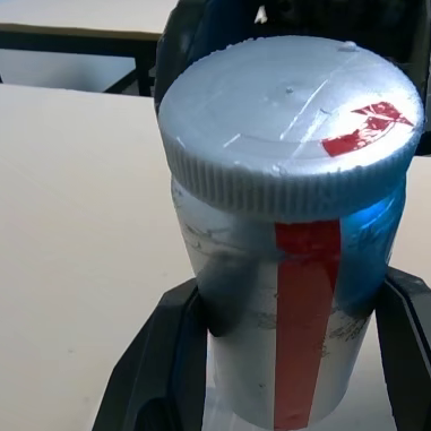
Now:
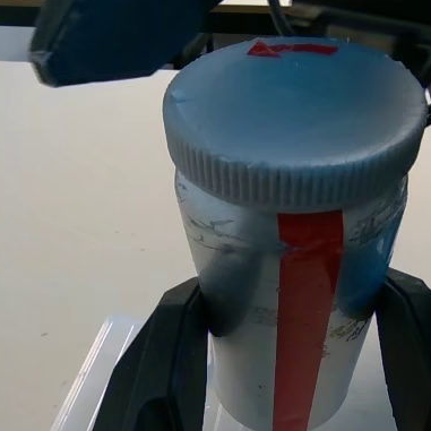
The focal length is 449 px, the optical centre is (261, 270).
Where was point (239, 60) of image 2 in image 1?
moved
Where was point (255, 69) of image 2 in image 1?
moved
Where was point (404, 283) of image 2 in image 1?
on the gripper
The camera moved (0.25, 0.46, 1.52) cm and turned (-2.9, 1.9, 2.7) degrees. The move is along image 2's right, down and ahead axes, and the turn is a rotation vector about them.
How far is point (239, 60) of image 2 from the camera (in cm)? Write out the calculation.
In image 1: it moved, so can't triangulate
Depth by eye ≈ 8.9 cm
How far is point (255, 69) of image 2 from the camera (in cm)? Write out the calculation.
In image 1: it moved, so can't triangulate
Depth by eye ≈ 8.6 cm
